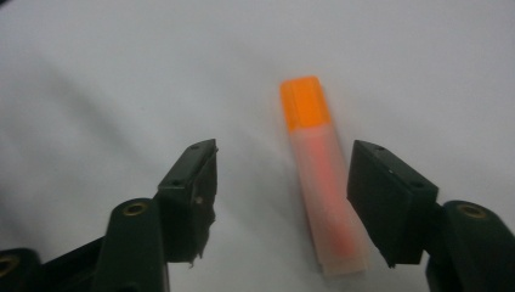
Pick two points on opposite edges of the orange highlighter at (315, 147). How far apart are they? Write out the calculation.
Actual size ≈ 11.1 cm
Opposite edges: (299, 78), (346, 272)
Apparent size = √((346 - 299)² + (272 - 78)²) = 200 px
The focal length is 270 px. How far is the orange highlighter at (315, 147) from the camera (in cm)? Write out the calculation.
Distance = focal length × actual size / apparent size = 270 × 11.1 / 200 = 15.0 cm
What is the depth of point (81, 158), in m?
0.178
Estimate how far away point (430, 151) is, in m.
0.159
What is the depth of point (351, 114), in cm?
17.1
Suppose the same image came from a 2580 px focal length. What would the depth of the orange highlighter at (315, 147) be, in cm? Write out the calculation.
Distance = focal length × actual size / apparent size = 2580 × 11.1 / 200 = 143.2 cm
